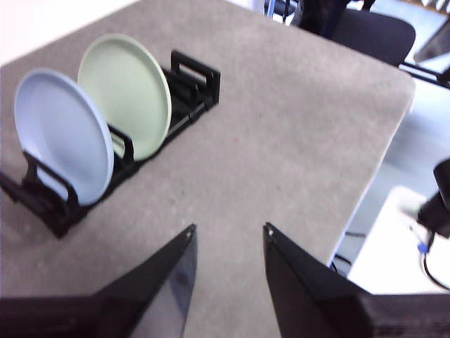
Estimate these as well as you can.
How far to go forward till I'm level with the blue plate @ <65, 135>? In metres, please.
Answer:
0.350 metres
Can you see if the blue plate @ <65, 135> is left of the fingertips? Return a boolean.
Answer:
true
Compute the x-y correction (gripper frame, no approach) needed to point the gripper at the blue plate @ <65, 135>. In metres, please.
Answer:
left 0.246 metres and down 0.048 metres
